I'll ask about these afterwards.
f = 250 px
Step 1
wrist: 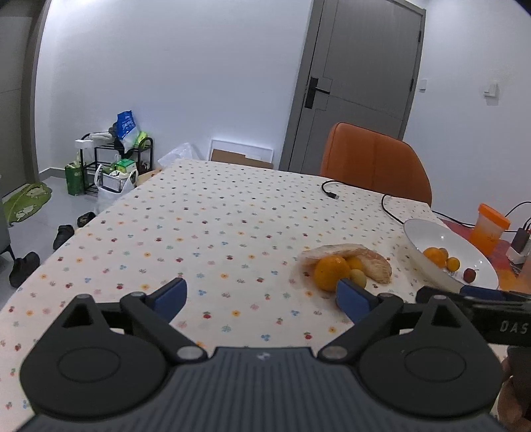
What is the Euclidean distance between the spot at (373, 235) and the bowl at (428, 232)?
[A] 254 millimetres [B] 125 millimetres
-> B
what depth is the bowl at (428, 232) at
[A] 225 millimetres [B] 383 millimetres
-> B
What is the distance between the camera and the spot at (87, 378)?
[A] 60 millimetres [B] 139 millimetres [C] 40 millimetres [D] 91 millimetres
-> C
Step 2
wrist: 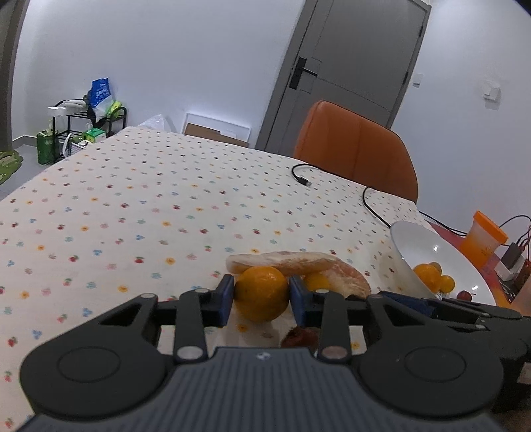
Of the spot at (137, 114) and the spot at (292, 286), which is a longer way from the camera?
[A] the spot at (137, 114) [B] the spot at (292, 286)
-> A
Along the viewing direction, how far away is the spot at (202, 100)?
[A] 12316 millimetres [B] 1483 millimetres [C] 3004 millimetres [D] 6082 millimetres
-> B
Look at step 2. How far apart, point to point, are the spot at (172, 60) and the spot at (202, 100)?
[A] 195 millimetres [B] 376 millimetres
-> B
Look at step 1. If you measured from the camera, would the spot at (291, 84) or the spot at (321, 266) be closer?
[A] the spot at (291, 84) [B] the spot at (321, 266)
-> B
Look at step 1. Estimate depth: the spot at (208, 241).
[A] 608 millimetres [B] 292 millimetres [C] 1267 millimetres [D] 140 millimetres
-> B
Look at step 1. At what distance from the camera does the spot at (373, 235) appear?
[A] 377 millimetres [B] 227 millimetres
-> A
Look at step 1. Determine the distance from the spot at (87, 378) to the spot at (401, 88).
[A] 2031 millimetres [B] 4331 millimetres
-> A
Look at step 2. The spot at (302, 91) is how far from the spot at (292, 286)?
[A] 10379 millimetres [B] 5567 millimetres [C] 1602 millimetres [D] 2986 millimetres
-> C
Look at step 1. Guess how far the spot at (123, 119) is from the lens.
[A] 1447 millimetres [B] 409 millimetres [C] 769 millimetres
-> A
